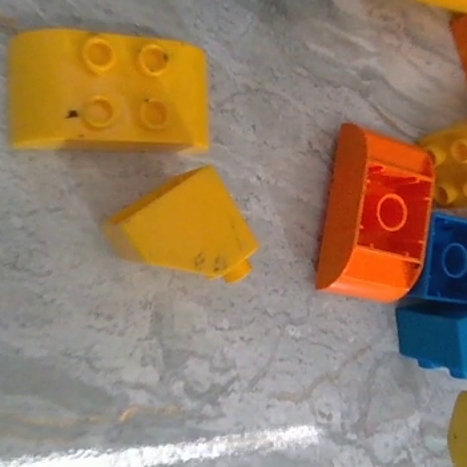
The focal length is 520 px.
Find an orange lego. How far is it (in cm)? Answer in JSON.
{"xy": [374, 218], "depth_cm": 18.2}
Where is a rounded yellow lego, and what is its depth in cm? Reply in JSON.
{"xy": [107, 91], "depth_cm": 15.0}
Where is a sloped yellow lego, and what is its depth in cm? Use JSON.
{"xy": [184, 224], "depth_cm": 14.5}
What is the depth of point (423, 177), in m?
0.188
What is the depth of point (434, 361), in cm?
19.6
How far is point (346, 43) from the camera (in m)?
0.205
